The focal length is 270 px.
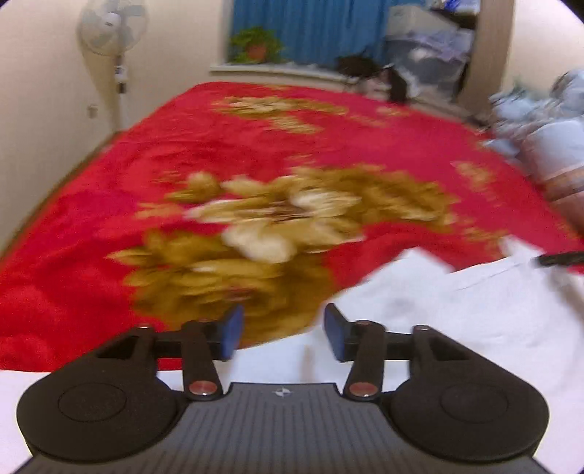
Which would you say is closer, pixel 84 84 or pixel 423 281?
pixel 423 281

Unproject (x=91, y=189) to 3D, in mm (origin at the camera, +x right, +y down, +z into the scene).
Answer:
(-285, -80, 321)

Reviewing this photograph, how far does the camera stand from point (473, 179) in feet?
1.836

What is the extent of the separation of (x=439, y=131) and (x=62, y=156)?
74.65 inches

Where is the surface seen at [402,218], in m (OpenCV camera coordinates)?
(0.161, -0.034, 0.348)

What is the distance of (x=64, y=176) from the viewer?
1126 mm

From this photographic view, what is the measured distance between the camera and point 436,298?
0.731 feet

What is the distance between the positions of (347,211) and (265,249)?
0.436 feet

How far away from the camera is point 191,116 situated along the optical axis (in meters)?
0.615

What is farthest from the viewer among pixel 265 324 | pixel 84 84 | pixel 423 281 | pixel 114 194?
pixel 84 84

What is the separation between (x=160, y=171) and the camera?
0.372 m

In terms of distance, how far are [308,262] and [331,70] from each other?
2.158 meters

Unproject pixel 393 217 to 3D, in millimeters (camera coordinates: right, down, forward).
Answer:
(146, -36, 347)

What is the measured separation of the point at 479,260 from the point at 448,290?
12.0 cm

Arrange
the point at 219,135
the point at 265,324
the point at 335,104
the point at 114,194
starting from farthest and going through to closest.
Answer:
the point at 335,104 > the point at 219,135 > the point at 114,194 > the point at 265,324

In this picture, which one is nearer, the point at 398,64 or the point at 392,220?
the point at 392,220

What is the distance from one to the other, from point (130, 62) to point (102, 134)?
519 mm

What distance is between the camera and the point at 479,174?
612 mm

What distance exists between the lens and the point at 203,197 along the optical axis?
1.082ft

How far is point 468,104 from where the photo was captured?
1.597m

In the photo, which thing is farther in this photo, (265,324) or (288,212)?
(288,212)

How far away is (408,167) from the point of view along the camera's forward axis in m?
0.507

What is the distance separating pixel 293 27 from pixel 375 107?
1.448 metres
